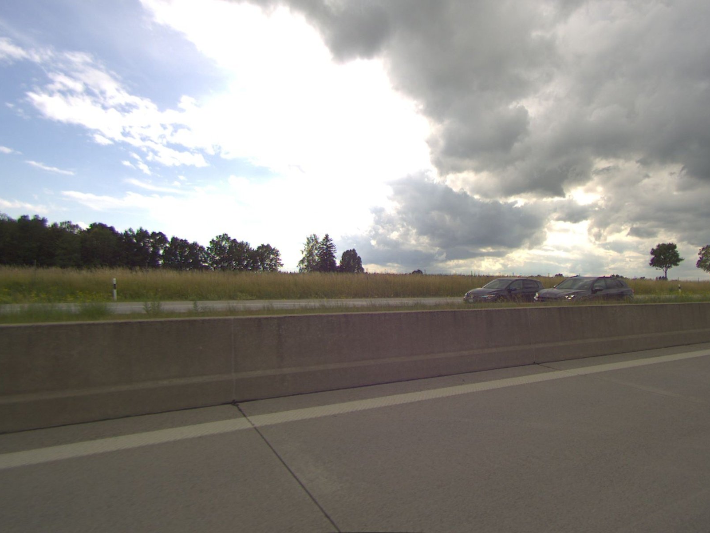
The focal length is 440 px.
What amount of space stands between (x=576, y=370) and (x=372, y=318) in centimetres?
324

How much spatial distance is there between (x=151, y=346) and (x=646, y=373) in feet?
21.8

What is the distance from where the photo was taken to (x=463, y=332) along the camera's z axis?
6629 millimetres

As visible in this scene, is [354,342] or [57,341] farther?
[354,342]

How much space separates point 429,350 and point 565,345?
3046 mm

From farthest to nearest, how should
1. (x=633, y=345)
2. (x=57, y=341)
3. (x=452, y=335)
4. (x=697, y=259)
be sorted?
(x=697, y=259) → (x=633, y=345) → (x=452, y=335) → (x=57, y=341)

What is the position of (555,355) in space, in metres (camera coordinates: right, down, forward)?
(3.54, 1.50, 7.53)

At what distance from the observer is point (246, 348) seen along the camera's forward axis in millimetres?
5114

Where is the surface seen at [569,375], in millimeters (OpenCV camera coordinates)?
(3076, 1500, 6106)

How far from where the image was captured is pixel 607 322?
8.45 meters

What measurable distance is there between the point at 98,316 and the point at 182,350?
4.27ft

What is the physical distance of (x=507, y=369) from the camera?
648 centimetres

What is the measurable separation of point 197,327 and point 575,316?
21.8 feet

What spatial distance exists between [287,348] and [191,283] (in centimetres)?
2285

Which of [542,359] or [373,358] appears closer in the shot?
[373,358]

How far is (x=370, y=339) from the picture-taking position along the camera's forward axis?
590 centimetres

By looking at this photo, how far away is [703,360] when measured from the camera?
717 cm

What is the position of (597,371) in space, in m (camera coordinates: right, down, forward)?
(3.58, 1.49, 6.27)

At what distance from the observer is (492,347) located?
6871mm

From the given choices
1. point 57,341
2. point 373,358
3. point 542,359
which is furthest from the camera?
point 542,359

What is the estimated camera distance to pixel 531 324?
24.3ft

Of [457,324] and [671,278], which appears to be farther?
[671,278]

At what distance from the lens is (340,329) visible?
5719 mm
